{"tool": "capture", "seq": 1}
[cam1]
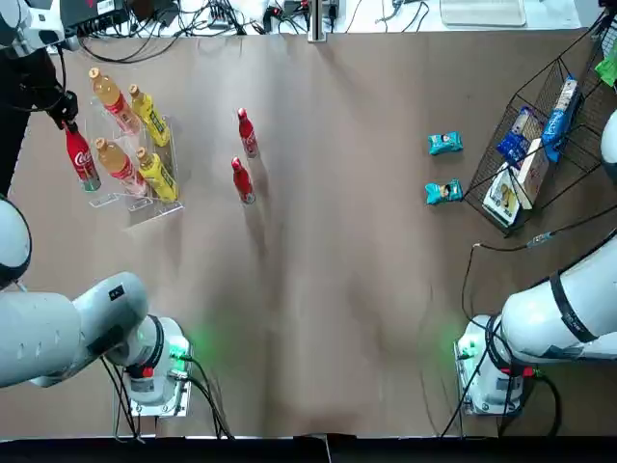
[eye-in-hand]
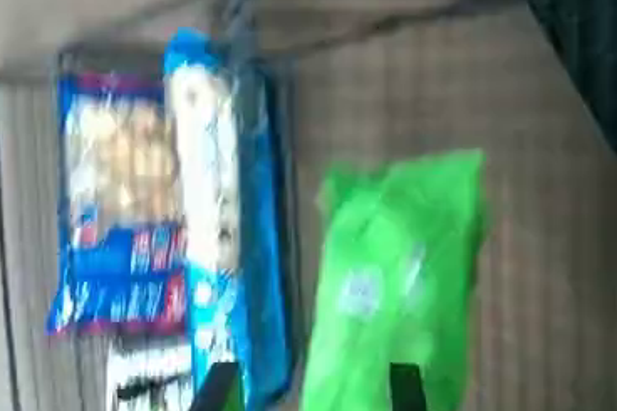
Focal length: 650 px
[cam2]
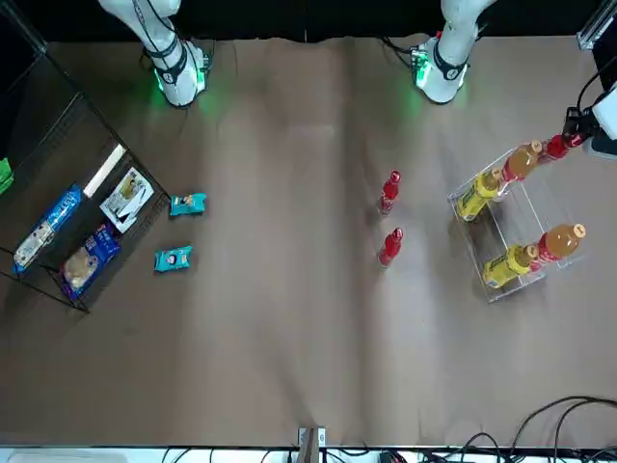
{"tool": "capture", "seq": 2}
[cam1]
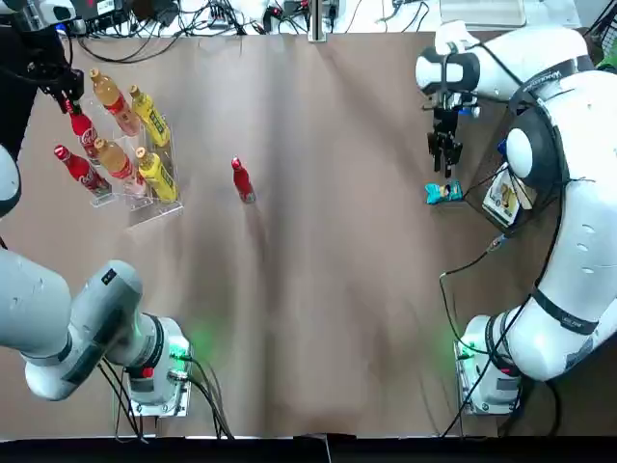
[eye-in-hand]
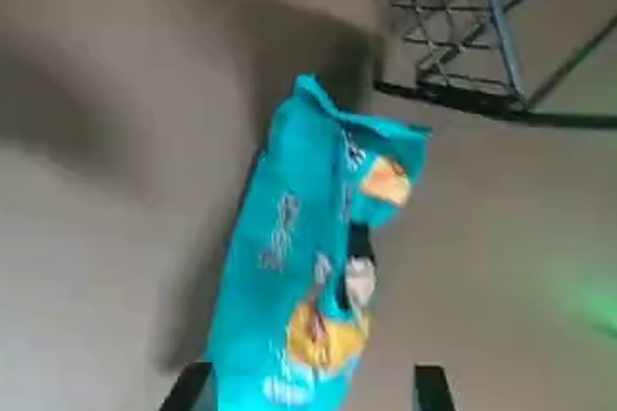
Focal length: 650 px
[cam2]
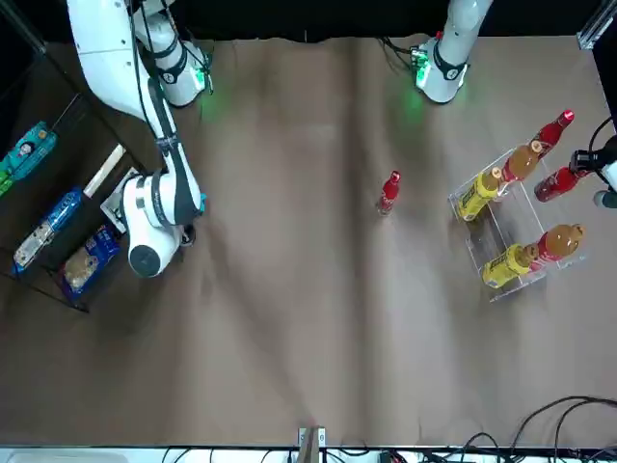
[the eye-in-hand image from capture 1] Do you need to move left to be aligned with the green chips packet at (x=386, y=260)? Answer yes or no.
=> no
